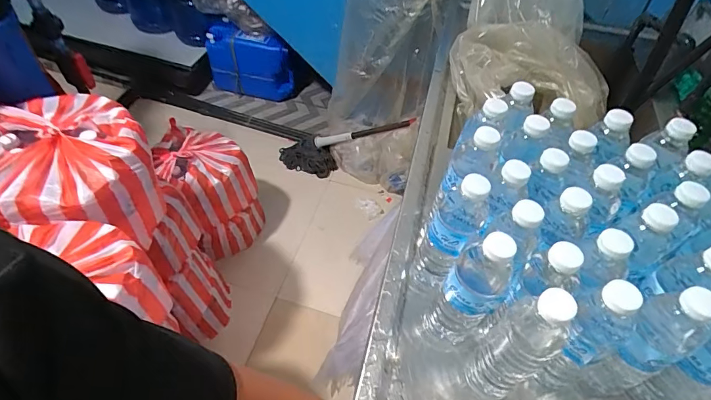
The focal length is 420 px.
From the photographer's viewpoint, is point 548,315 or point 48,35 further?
point 48,35

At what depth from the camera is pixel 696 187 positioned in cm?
46.9

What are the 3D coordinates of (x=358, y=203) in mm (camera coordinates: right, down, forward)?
(13, 16, 1872)

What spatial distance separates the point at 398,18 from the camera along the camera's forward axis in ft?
4.66

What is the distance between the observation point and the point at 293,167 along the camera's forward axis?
6.471 feet

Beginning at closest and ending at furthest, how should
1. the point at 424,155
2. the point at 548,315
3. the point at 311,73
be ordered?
the point at 548,315
the point at 424,155
the point at 311,73

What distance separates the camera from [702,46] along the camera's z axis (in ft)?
3.02

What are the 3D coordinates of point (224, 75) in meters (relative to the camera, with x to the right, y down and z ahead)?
(-0.706, -0.670, 2.237)

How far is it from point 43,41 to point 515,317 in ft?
4.07

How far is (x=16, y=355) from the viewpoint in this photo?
174mm

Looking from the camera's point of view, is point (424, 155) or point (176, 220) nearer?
point (424, 155)

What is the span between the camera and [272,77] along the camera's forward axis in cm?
222.0

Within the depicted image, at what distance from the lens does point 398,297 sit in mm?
591

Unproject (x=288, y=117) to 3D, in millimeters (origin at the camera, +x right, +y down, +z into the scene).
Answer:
(-374, -458, 2306)

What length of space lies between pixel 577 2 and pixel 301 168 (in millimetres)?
1274

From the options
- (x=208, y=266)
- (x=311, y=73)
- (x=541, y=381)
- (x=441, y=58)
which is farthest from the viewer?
(x=311, y=73)

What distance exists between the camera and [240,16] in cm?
207.9

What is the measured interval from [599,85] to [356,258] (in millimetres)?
823

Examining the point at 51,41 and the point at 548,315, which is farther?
the point at 51,41

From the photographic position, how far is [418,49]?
60.86 inches

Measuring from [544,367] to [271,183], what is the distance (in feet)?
5.18

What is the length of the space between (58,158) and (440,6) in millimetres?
1233

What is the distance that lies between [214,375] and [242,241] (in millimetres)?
1393
